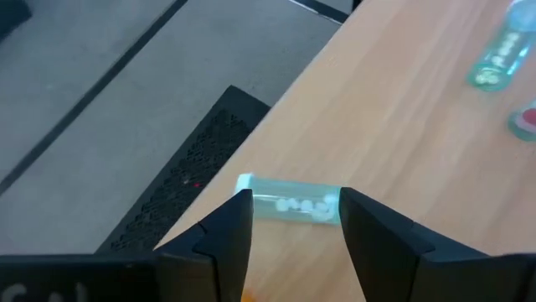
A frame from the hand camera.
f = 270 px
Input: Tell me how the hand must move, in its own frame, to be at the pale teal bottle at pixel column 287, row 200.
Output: left by 0.1 cm / down by 2.1 cm / forward by 3.6 cm
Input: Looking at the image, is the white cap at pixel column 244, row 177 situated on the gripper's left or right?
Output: left
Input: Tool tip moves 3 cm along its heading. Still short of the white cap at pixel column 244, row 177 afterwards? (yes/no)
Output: yes
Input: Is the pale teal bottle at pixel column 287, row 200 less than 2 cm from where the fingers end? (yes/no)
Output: no
